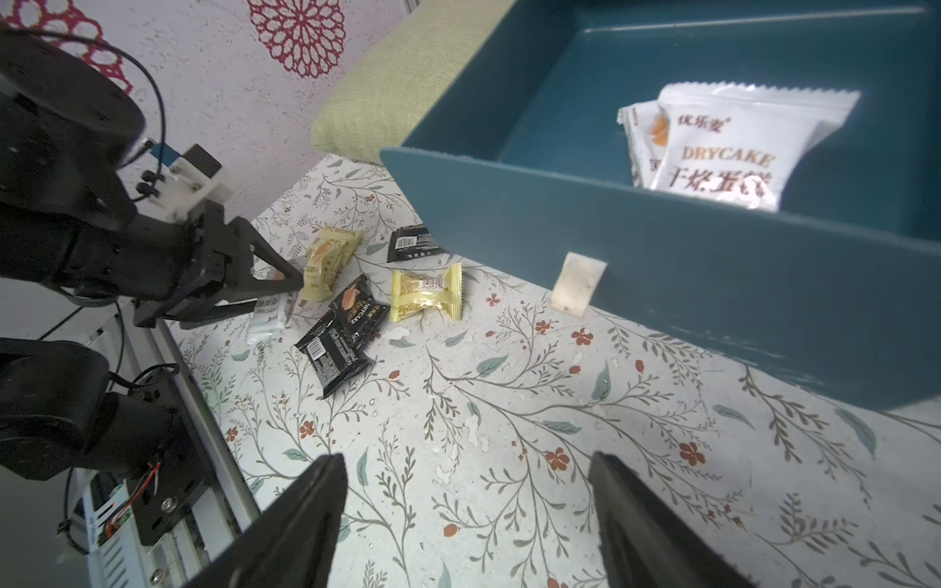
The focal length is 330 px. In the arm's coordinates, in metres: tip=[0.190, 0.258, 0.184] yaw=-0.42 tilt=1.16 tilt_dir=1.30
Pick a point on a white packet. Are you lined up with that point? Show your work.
White packet: pixel (743, 131)
Going straight down, the gripper lands at: (547, 529)
Offset right in the image ~ 0.106 m
Offset up in the image ~ 0.093 m
Image right, in the arm's axes = (cos(yaw), sin(yaw)) = (cos(-0.42), sin(-0.42)) = (0.913, -0.408)
Image up, in the arm's axes = (-sin(yaw), cos(yaw)) = (0.408, 0.913)
Move = offset right * image right + offset up * image up = 0.106 * (0.913, -0.408) + 0.093 * (0.408, 0.913) = (0.135, 0.042) m
Goal = tip + move = (0.190, 0.258) + (0.135, 0.042) = (0.325, 0.300) m
Distance to move = sqrt(0.135**2 + 0.042**2) = 0.141 m
Lined up (within 0.02 m)? 0.141 >= 0.02, so no
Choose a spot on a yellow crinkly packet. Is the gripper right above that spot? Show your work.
Yellow crinkly packet: pixel (419, 292)
Going straight down, the gripper lands at: (547, 529)
Offset right in the image ~ -0.096 m
Offset up in the image ~ 0.184 m
Image right, in the arm's axes = (cos(yaw), sin(yaw)) = (cos(-0.42), sin(-0.42)) = (0.913, -0.408)
Image up, in the arm's axes = (-sin(yaw), cos(yaw)) = (0.408, 0.913)
Move = offset right * image right + offset up * image up = -0.096 * (0.913, -0.408) + 0.184 * (0.408, 0.913) = (-0.013, 0.207) m
Goal = tip + move = (0.190, 0.258) + (-0.013, 0.207) = (0.177, 0.465) m
Distance to move = sqrt((-0.013)**2 + 0.207**2) = 0.207 m
Lined up (within 0.02 m)? 0.207 >= 0.02, so no
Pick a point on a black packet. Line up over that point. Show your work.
Black packet: pixel (360, 313)
Going straight down, the gripper lands at: (547, 529)
Offset right in the image ~ -0.169 m
Offset up in the image ~ 0.181 m
Image right, in the arm's axes = (cos(yaw), sin(yaw)) = (cos(-0.42), sin(-0.42)) = (0.913, -0.408)
Image up, in the arm's axes = (-sin(yaw), cos(yaw)) = (0.408, 0.913)
Move = offset right * image right + offset up * image up = -0.169 * (0.913, -0.408) + 0.181 * (0.408, 0.913) = (-0.080, 0.234) m
Goal = tip + move = (0.190, 0.258) + (-0.080, 0.234) = (0.110, 0.492) m
Distance to move = sqrt((-0.080)**2 + 0.234**2) = 0.247 m
Lined up before moving (within 0.02 m)? 0.247 >= 0.02, so no
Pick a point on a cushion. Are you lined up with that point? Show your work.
Cushion: pixel (400, 78)
Going straight down, the gripper lands at: (547, 529)
Offset right in the image ~ -0.095 m
Offset up in the image ~ 0.402 m
Image right, in the arm's axes = (cos(yaw), sin(yaw)) = (cos(-0.42), sin(-0.42)) = (0.913, -0.408)
Image up, in the arm's axes = (-sin(yaw), cos(yaw)) = (0.408, 0.913)
Move = offset right * image right + offset up * image up = -0.095 * (0.913, -0.408) + 0.402 * (0.408, 0.913) = (0.077, 0.406) m
Goal = tip + move = (0.190, 0.258) + (0.077, 0.406) = (0.267, 0.664) m
Distance to move = sqrt(0.077**2 + 0.406**2) = 0.413 m
Lined up (within 0.02 m)? 0.413 >= 0.02, so no
